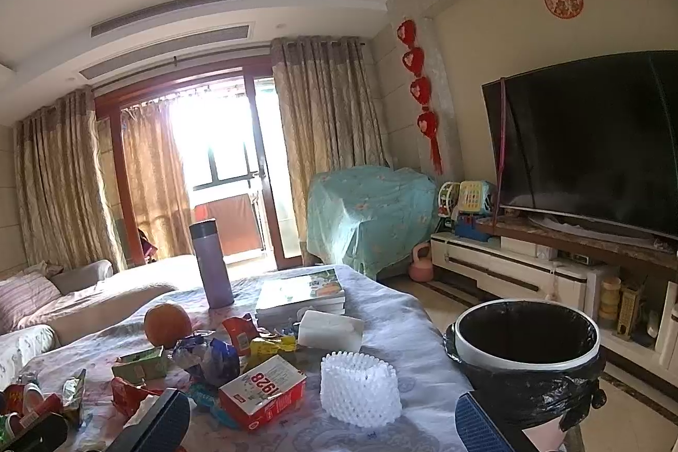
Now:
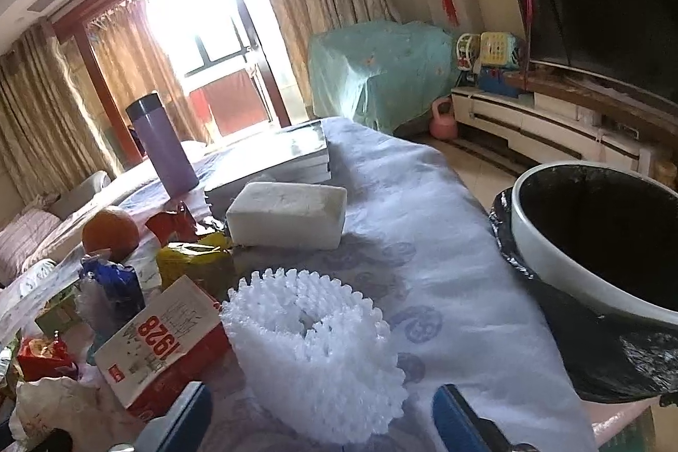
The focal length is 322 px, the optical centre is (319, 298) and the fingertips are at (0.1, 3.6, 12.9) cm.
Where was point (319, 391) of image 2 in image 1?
[365, 402]
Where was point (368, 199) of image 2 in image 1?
[371, 328]
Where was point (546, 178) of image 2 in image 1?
[480, 313]
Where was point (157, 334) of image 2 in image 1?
[263, 382]
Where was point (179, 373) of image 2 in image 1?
[275, 404]
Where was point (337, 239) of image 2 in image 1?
[359, 348]
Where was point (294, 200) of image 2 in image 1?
[336, 324]
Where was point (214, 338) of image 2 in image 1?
[295, 389]
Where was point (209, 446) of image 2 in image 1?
[296, 441]
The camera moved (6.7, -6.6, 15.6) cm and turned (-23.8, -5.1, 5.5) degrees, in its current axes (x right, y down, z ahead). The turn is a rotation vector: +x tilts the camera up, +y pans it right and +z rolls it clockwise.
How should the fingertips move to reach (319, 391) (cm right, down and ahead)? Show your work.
In image 1: (365, 402)
Lens distortion: small
Without the rotation = (365, 402) rotated by (23.8, 5.1, -5.5) degrees = (396, 259)
Disparity in y = 259 - 391 = -132 px
Pixels from centre = 259 - 298 = -39 px
Depth = (focal length * move down - pixels from centre * move ahead) / disparity = (322 * (-6.6) - (-39) * 15.6) / (-132) = (-2125.2 - (-608.4)) / (-132) = -1516.8 / (-132) = 11.5 cm
Right of the camera = (x - centre x) * depth / focal length = (319 - 319) * 11.5 / 322 = 0.0 cm
Down from the camera = (y - centre y) * depth / focal length = (391 - 298) * 11.5 / 322 = 3.3 cm
From the fingertips = (right, down, depth) - fingertips = (0.0, 3.3, 11.5) - (0.1, 3.6, 12.9) = (-0.1, -0.3, -1.4) cm
Would closing now pinch that exact spot? yes
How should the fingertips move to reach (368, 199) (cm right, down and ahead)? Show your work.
In image 1: (371, 328)
Lens distortion: small
Without the rotation = (371, 328) rotated by (23.8, 5.1, -5.5) degrees = (401, 183)
Disparity in x = 401 - 368 = 33 px
Pixels from centre = 401 - 319 = 82 px
Depth = (focal length * move right - pixels from centre * move ahead) / disparity = (322 * 6.7 - 82 * 15.6) / 33 = (2157.4 - 1279.2) / 33 = 878.2 / 33 = 26.6 cm
Right of the camera ≈ 4.2 cm
Down from the camera ≈ -8.6 cm
From the fingertips = (right, down, depth) - fingertips = (4.2, -8.6, 26.6) - (0.1, 3.6, 12.9) = (4.1, -12.2, 13.7) cm
Would closing now pinch that exact spot? no
